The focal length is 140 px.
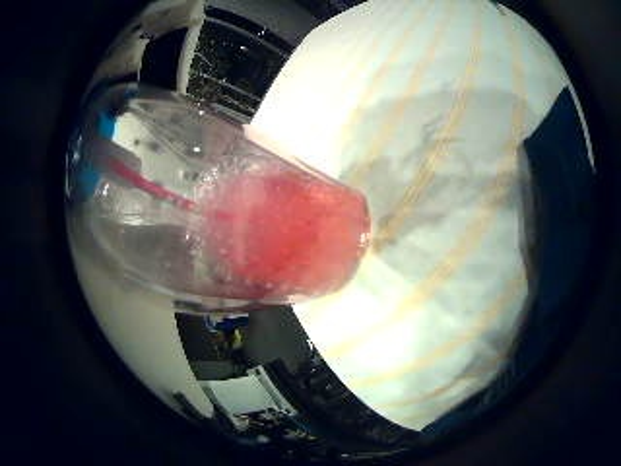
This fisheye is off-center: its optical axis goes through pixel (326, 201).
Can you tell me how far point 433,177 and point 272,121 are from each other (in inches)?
22.39

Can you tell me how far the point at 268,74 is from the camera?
2.047 metres

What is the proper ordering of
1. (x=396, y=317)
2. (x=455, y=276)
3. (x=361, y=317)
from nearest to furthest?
(x=455, y=276) → (x=396, y=317) → (x=361, y=317)

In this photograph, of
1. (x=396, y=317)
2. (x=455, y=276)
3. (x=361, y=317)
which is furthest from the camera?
(x=361, y=317)

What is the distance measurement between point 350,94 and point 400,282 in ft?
0.993

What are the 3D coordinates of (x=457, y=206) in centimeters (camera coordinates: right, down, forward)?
(11.1, 1.2, 10.5)

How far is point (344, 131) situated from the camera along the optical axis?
0.743ft

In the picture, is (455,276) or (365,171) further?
(365,171)

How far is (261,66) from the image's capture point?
73.66 inches

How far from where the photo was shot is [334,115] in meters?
0.255

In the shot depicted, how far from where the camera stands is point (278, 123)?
0.459 metres

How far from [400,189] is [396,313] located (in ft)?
0.430

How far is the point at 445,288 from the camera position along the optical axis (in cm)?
9.3

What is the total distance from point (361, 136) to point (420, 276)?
185 millimetres

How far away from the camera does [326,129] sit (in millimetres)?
261

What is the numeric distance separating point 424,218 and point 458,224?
33 mm

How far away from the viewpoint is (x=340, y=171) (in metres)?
0.212

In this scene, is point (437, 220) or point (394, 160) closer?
point (437, 220)

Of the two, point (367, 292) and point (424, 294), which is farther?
point (367, 292)

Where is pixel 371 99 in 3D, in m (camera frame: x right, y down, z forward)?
(0.062, -0.147, 0.203)

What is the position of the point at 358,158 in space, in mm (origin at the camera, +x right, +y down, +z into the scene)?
(35, -48, 195)

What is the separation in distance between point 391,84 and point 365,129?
88 millimetres

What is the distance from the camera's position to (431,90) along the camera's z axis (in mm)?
136
